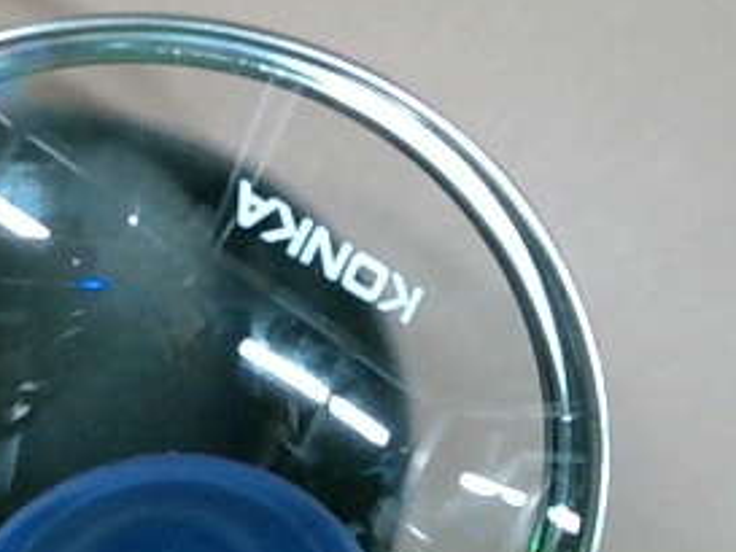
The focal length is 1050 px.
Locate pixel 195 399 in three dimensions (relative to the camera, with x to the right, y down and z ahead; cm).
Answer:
(-3.7, 2.7, 22.3)

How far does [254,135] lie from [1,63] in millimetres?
136

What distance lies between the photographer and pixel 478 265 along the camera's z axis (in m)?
0.221

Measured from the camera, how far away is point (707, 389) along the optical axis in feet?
1.254

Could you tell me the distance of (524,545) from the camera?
210 mm

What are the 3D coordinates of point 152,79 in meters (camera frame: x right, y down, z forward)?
(-0.061, -0.056, 0.289)

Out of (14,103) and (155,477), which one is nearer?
(155,477)

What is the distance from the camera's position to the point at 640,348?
370 mm

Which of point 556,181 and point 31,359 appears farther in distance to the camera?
point 556,181

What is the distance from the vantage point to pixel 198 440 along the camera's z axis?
0.737 ft

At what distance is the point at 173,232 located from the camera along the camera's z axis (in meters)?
0.215

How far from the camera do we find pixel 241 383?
222 mm

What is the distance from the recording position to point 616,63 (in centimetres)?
34.2

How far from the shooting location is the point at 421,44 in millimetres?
320

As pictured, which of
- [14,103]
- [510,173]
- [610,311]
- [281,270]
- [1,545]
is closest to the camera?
[1,545]

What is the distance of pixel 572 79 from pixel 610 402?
11.2cm

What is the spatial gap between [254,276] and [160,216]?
2.3cm

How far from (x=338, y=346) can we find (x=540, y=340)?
4.4cm

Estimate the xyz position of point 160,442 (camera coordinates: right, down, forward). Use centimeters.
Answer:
(-4.5, 3.6, 22.5)

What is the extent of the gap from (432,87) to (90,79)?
105 mm

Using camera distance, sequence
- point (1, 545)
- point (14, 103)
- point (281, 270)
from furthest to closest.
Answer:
point (281, 270), point (14, 103), point (1, 545)

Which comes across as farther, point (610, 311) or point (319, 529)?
point (610, 311)

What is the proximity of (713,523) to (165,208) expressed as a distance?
0.268 meters
